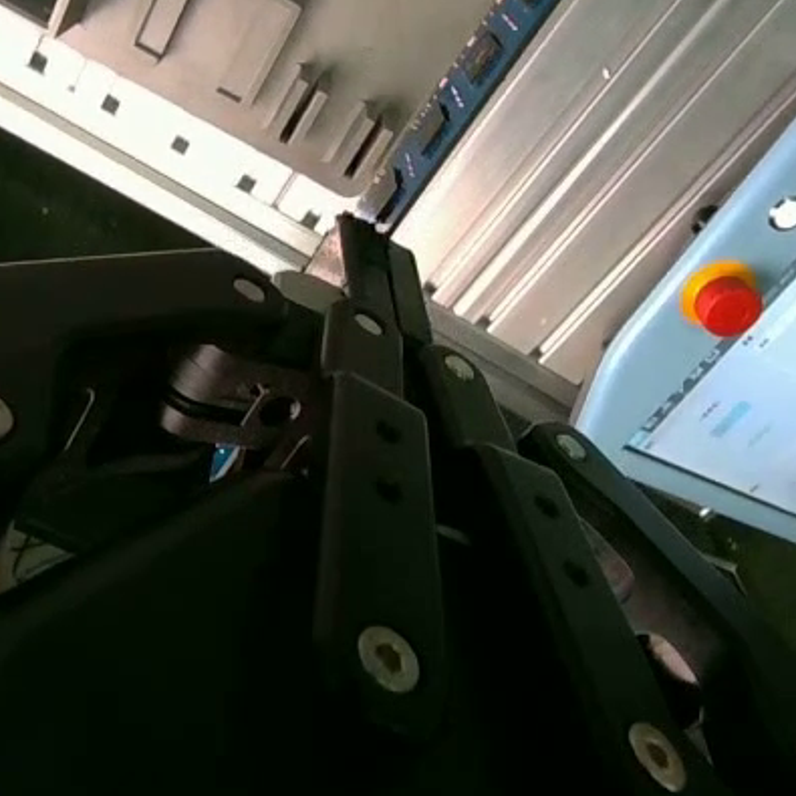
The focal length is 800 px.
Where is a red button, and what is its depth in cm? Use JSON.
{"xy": [726, 305], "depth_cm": 38.2}
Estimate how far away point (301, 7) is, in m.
0.360
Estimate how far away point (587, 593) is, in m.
0.085
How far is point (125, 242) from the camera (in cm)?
131.6
